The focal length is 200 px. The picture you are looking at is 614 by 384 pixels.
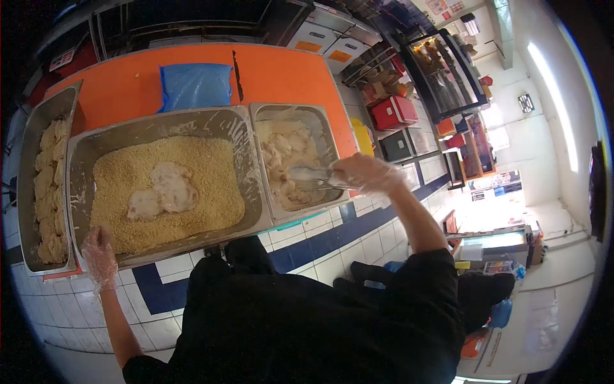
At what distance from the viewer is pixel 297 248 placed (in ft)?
4.699

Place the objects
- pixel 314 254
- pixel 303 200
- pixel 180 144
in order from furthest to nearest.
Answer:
pixel 314 254, pixel 303 200, pixel 180 144

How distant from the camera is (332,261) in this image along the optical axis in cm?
153.3

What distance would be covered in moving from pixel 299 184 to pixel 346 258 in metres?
1.232

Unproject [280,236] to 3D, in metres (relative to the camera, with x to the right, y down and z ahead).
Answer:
(-0.154, 0.316, 1.363)

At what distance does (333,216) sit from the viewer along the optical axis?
1.620m

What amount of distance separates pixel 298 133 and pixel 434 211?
256.8 centimetres

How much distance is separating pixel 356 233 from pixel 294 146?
1337mm

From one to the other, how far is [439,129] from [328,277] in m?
1.552

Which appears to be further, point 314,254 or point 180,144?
point 314,254

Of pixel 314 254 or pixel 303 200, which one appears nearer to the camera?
pixel 303 200

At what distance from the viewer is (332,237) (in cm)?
159.5

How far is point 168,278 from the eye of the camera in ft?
2.846

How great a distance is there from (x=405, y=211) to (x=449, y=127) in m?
1.553

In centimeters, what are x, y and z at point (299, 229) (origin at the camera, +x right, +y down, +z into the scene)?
(-1.8, 27.9, 143.3)

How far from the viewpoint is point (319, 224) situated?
5.018 ft

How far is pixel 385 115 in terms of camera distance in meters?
1.776

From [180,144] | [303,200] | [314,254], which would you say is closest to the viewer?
[180,144]

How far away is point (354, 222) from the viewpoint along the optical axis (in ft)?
5.675

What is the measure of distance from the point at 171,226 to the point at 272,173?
0.315 m

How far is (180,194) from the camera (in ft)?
1.424

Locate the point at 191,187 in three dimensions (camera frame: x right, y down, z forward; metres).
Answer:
(-0.291, -0.009, 0.463)
